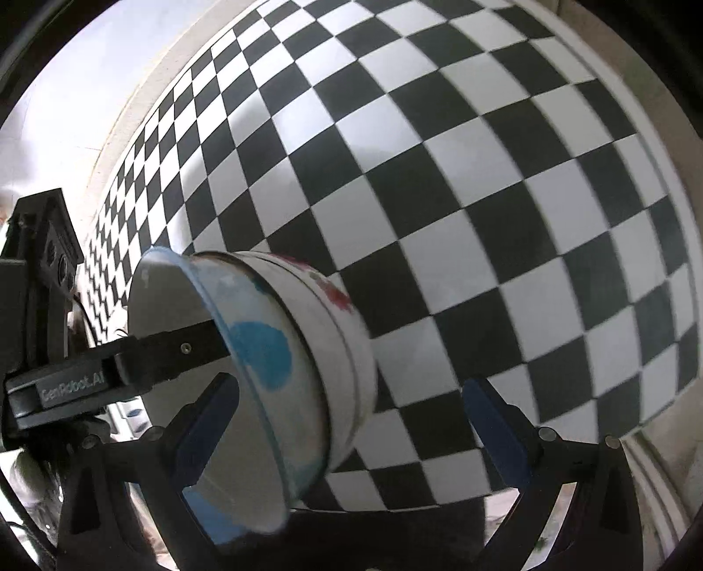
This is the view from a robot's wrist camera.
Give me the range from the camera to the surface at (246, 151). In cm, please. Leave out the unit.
17
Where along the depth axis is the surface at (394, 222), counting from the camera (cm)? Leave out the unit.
13
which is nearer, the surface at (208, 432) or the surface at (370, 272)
surface at (208, 432)
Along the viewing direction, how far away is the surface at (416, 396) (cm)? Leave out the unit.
14
